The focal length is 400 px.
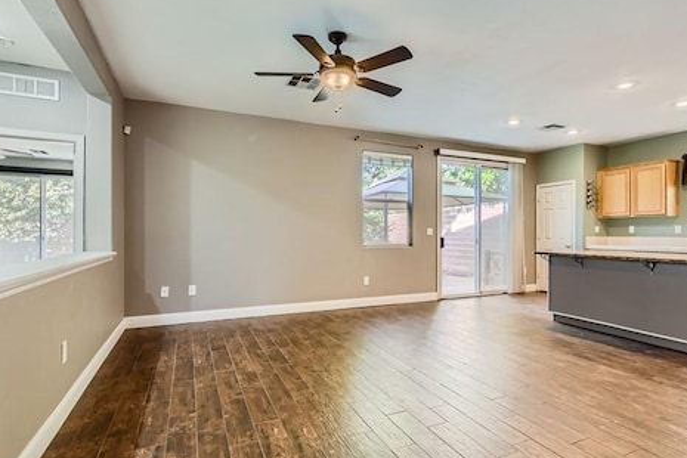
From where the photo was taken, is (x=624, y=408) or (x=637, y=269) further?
(x=637, y=269)

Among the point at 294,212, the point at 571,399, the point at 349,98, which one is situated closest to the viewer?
the point at 571,399

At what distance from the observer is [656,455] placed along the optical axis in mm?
1854

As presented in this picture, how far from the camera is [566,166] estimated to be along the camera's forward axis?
6722mm

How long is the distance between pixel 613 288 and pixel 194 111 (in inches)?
203

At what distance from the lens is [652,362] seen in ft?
10.4

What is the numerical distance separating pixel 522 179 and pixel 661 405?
208 inches

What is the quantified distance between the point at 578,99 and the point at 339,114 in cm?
282

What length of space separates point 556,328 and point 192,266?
14.2 ft

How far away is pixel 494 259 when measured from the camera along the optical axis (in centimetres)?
702

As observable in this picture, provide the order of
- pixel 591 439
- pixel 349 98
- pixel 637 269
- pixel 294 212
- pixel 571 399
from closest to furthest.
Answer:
pixel 591 439, pixel 571 399, pixel 637 269, pixel 349 98, pixel 294 212

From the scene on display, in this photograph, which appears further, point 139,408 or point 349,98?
point 349,98

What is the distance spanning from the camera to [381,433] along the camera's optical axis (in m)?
2.23

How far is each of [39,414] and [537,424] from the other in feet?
8.77

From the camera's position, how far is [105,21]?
3096 millimetres

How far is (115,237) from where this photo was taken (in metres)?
4.30

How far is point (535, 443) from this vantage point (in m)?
2.03

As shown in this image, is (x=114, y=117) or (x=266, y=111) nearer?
(x=114, y=117)

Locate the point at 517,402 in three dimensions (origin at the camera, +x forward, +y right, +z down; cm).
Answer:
(254, 115, 114)

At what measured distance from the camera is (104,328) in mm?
3752

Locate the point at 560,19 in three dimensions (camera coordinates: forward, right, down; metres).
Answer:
(2.74, 1.54, -1.48)

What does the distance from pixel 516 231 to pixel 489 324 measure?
2.94 meters

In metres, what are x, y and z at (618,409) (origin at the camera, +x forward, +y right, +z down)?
(2.36, 1.72, 1.13)
